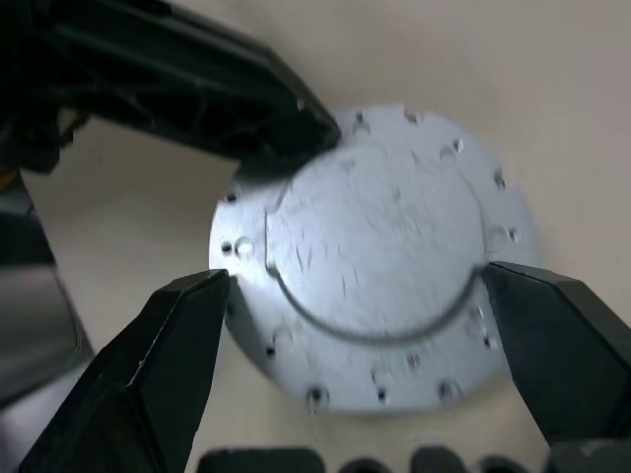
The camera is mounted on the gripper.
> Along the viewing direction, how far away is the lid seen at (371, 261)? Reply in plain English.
From the look of it, the lid seen at (371, 261) is 9.8 cm from the camera.
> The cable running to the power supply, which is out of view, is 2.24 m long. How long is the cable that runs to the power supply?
The cable to the power supply is 2.24 m long.
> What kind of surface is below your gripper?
It is a plain, smooth, light beige surface.
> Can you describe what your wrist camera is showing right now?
A round, silvery metal disc with small holes around its rim and a raised circular centre sits on a pale surface. Black gripper parts reach in from the left, the right and the upper left. The picture is somewhat blurry.
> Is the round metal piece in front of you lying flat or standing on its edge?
Lying flat
